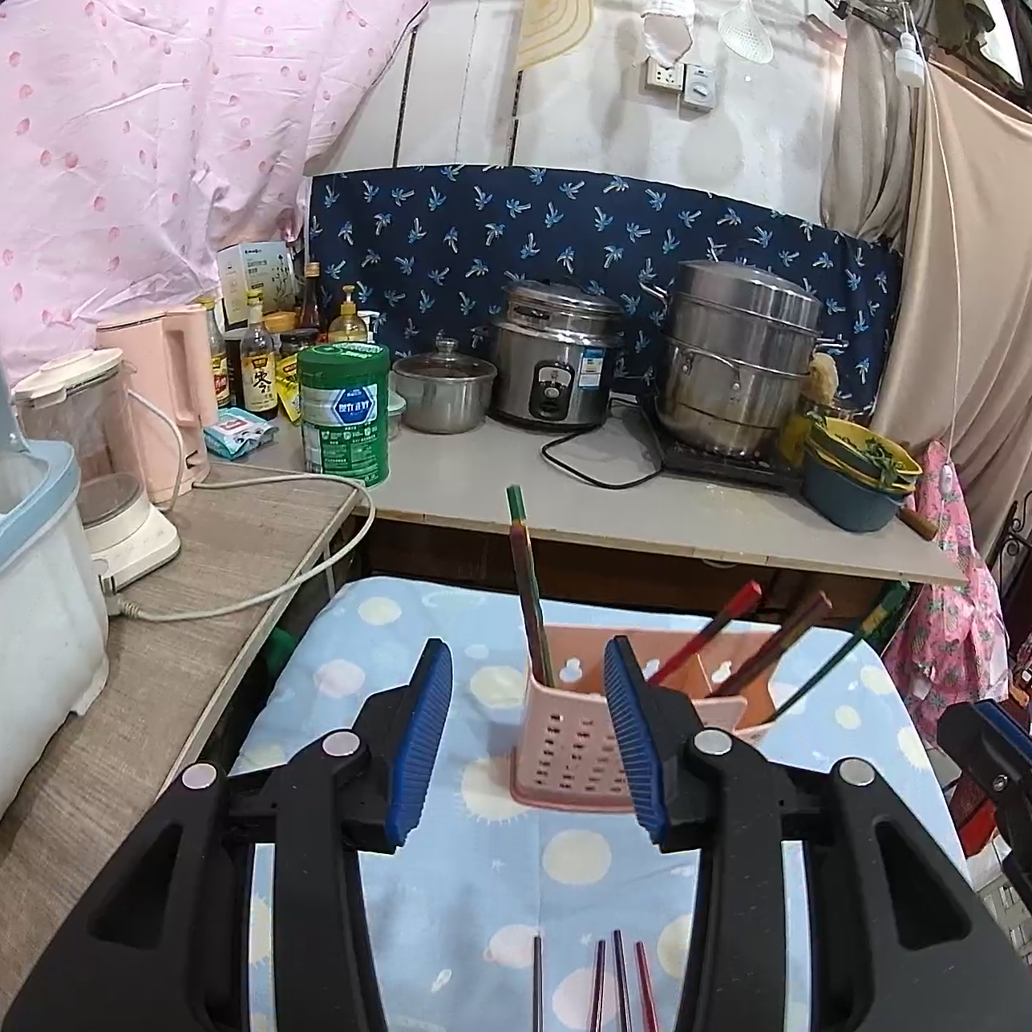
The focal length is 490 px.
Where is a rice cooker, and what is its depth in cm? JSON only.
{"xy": [557, 338], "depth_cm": 81.6}
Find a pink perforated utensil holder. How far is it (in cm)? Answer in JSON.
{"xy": [566, 765], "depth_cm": 31.3}
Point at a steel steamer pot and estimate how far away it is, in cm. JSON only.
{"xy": [740, 327], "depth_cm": 69.5}
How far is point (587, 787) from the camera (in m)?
0.329
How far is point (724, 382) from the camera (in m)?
0.741
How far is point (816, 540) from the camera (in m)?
0.704
